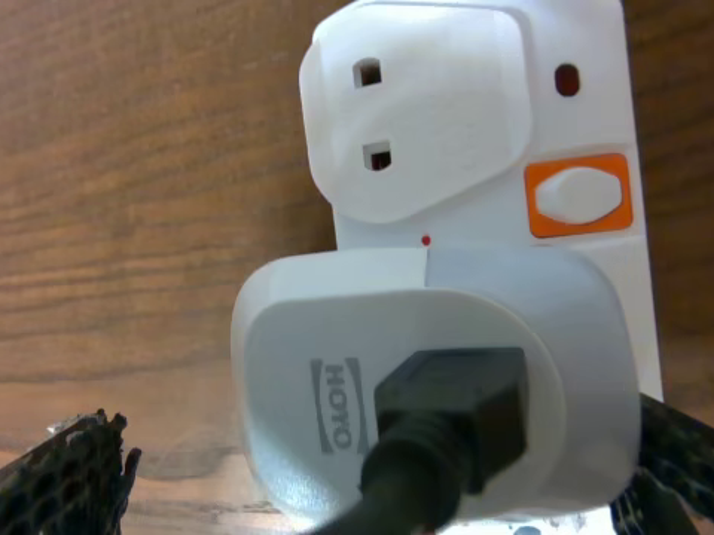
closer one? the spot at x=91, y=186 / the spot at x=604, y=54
the spot at x=604, y=54
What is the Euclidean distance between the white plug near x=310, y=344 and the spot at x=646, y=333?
7 centimetres
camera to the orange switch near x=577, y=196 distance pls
10 centimetres
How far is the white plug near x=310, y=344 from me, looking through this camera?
8 centimetres
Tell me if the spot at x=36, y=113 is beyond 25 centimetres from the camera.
no
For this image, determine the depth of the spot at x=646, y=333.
10 centimetres
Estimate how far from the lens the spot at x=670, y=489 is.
7 centimetres
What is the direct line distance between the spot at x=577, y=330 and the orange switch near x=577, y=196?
4 centimetres
